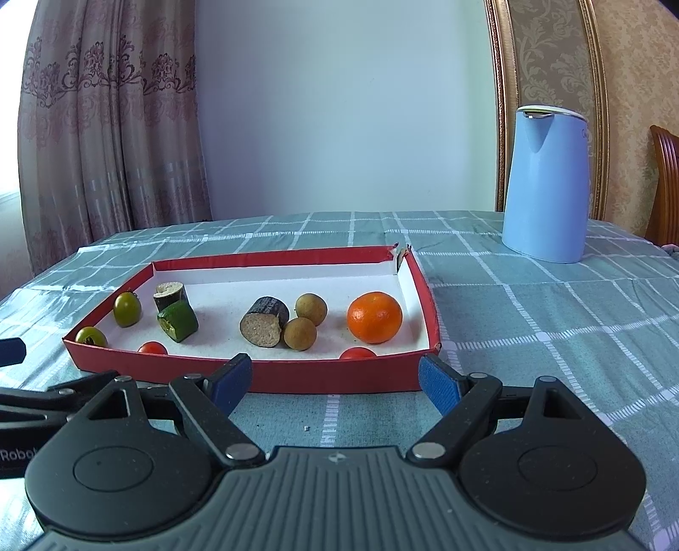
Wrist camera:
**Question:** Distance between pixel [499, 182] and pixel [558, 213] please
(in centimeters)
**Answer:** 57.9

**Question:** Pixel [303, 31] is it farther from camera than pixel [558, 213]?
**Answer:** yes

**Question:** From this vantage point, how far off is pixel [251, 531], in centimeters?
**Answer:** 3.6

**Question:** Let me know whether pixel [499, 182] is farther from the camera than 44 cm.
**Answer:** yes

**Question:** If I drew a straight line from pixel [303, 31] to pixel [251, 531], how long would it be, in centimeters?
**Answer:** 136.7

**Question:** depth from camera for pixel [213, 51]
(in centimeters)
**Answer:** 106.3

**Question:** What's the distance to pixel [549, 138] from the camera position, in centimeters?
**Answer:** 34.1

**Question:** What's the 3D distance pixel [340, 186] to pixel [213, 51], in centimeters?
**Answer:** 87.9

